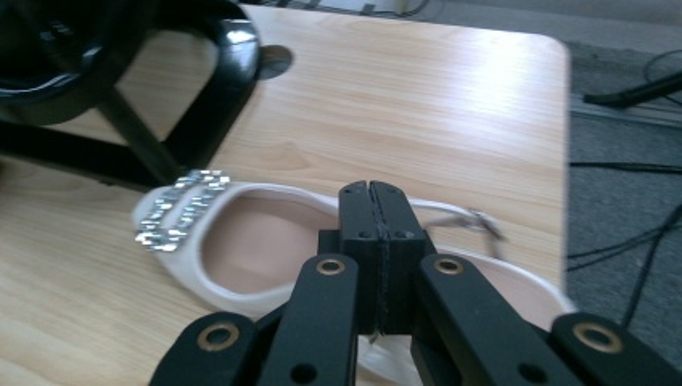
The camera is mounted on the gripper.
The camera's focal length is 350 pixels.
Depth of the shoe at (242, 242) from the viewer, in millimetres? It's roughly 207 millimetres from the lens.
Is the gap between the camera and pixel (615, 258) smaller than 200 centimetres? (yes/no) yes
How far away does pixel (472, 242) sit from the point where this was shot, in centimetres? Looks like 20.9 centimetres.
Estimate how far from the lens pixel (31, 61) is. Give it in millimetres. That's 164 millimetres.
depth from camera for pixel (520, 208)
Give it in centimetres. Maybe 21.8 centimetres.
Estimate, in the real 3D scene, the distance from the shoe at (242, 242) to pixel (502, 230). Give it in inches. Looks like 6.2 inches.
